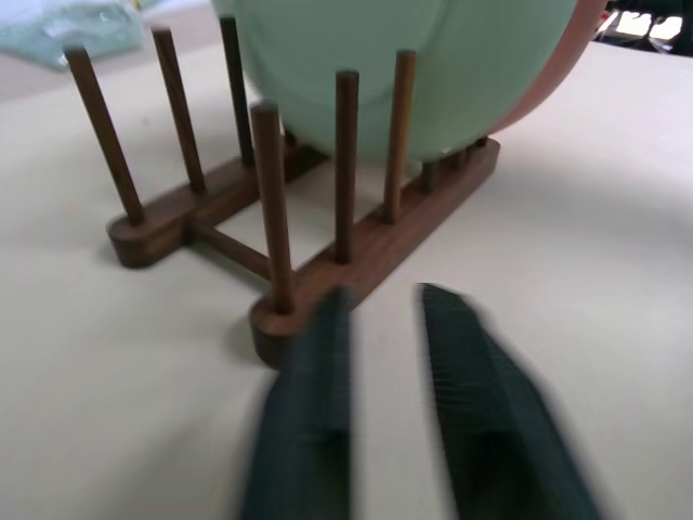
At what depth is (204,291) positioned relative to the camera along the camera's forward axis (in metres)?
0.21

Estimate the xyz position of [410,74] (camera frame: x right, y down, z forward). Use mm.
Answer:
(25, -74, 167)

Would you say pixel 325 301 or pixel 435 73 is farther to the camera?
pixel 435 73

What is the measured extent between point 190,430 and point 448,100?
0.17m

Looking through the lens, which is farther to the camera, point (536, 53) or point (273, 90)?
point (273, 90)

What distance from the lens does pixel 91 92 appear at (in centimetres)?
16.9

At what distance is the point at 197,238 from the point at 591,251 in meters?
0.21

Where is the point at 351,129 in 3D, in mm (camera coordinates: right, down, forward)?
(2, -48, 155)

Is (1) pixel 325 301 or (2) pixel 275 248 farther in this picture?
(2) pixel 275 248

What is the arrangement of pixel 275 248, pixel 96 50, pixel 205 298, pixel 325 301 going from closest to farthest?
1. pixel 325 301
2. pixel 275 248
3. pixel 205 298
4. pixel 96 50

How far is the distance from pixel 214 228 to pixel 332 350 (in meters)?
0.16

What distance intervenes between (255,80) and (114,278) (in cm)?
12.9

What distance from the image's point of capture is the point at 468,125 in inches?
7.50

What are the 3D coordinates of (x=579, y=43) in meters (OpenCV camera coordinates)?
(0.095, -0.089, 0.172)

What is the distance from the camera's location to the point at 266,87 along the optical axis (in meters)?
0.23

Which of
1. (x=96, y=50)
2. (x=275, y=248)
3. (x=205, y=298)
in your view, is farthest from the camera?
(x=96, y=50)

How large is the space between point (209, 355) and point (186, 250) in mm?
76

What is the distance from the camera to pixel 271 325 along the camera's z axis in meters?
0.16

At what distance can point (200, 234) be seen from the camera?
215 millimetres

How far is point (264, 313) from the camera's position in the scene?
0.16 meters

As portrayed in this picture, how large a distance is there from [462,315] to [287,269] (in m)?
0.08

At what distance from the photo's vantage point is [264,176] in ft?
0.43

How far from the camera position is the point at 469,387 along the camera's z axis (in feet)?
0.22
